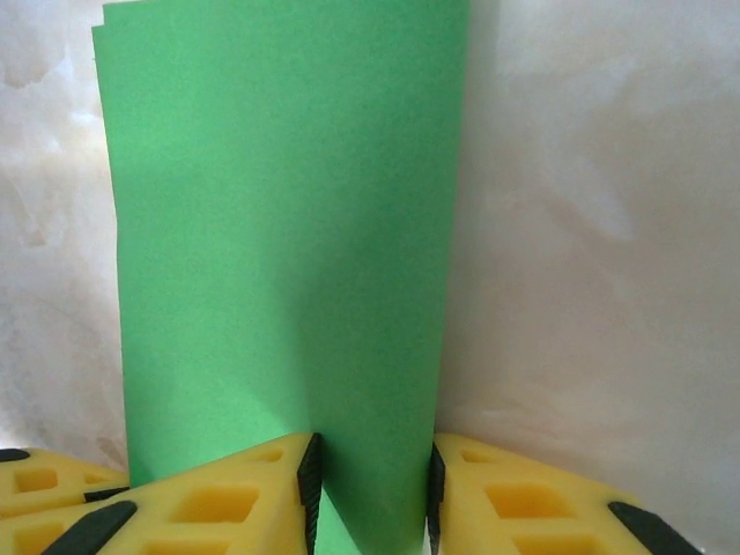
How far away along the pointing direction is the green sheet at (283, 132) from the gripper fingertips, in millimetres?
Roughly 21 millimetres ahead of the tips.
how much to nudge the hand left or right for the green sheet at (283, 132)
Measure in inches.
Should be 0.7 inches left.
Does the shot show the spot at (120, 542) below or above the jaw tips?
The spot at (120, 542) appears below the jaw tips in the shot.
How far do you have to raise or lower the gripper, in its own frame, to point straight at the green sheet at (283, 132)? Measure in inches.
Move the gripper 2.4 inches up.
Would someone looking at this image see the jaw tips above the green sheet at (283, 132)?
No.
